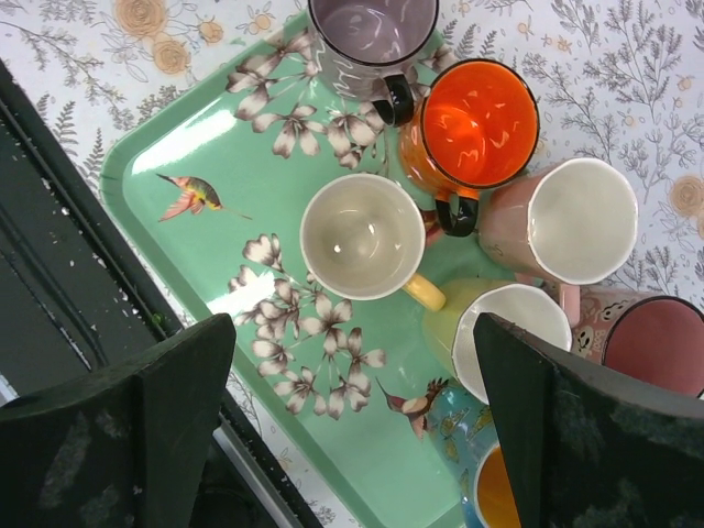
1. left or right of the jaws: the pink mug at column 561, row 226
right
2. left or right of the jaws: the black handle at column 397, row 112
right
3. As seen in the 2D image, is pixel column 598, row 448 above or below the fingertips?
below
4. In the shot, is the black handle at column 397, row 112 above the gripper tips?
yes
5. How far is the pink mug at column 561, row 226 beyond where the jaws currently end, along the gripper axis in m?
0.157
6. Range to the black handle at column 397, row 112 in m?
0.303
